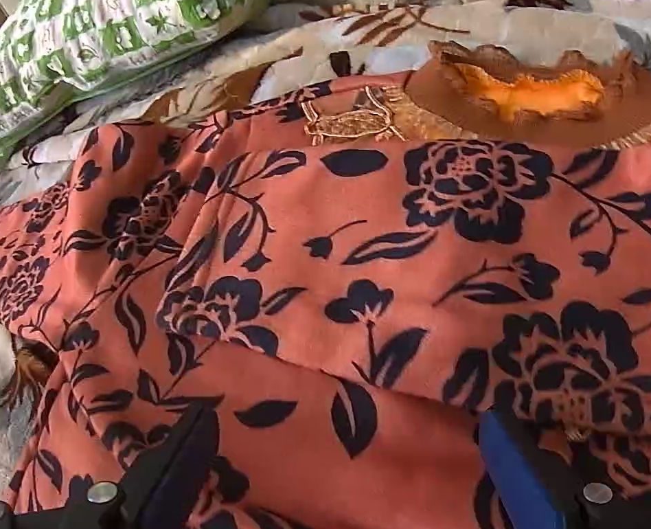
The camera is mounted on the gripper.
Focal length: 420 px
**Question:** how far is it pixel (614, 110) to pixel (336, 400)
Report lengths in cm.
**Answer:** Best guess: 20.8 cm.

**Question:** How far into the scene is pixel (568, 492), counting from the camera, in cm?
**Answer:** The camera is 6.5 cm from pixel (568, 492).

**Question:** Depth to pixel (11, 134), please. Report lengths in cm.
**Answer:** Roughly 40.7 cm from the viewpoint.

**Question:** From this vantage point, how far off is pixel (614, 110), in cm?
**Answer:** Pixel (614, 110) sits about 18.0 cm away.

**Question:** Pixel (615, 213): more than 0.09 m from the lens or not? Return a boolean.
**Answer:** True

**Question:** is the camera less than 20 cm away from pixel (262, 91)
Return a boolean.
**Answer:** False

